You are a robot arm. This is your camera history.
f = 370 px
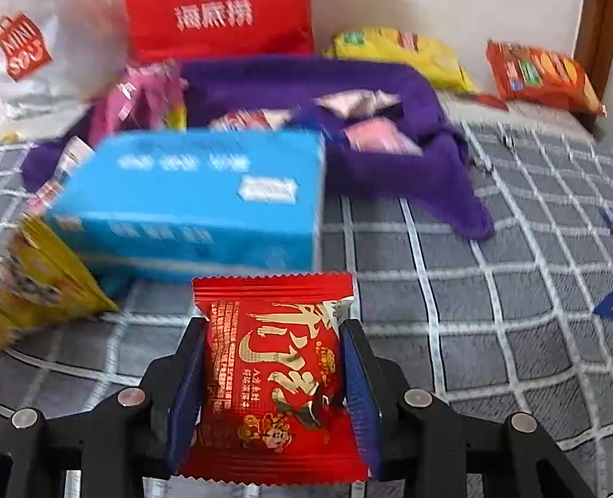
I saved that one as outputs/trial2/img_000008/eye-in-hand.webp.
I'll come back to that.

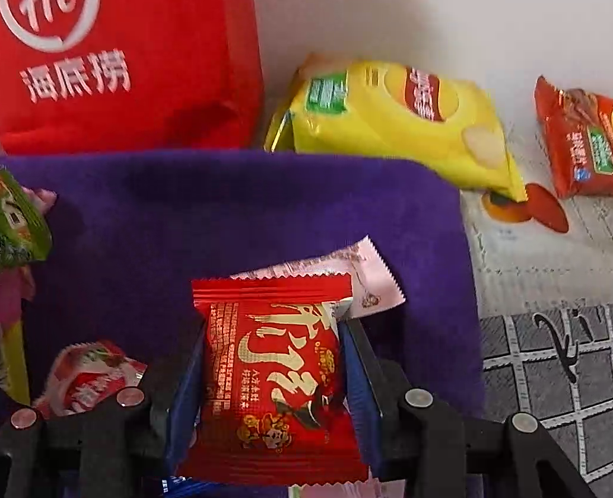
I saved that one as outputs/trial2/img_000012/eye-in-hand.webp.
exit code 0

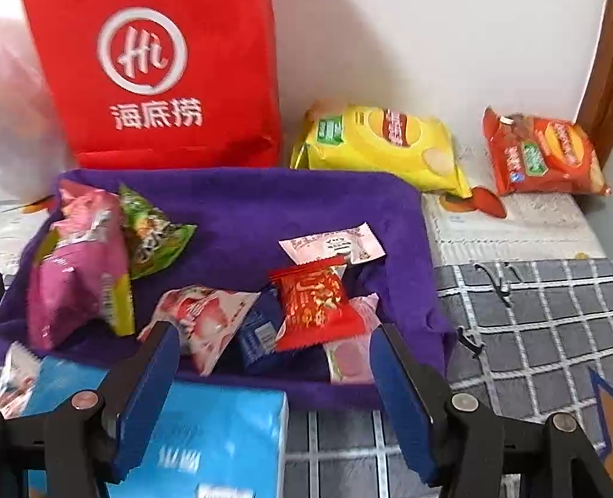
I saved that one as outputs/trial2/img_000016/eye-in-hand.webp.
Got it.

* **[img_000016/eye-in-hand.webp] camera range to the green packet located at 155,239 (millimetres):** 275
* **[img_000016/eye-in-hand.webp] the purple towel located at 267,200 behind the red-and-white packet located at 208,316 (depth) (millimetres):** 103
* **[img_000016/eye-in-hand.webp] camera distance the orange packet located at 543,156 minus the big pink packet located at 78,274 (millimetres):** 156
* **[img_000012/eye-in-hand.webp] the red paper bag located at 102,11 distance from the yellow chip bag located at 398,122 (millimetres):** 199
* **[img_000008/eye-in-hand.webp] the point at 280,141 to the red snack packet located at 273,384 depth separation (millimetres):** 108
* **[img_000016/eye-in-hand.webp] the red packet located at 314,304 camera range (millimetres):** 231
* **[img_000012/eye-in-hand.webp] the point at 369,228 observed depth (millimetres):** 207
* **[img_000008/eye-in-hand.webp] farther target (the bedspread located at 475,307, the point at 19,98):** point at 19,98
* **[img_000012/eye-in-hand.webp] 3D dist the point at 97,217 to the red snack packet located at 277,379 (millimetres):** 191
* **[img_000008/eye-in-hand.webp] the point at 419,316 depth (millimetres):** 191
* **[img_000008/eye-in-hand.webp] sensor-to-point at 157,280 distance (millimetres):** 204
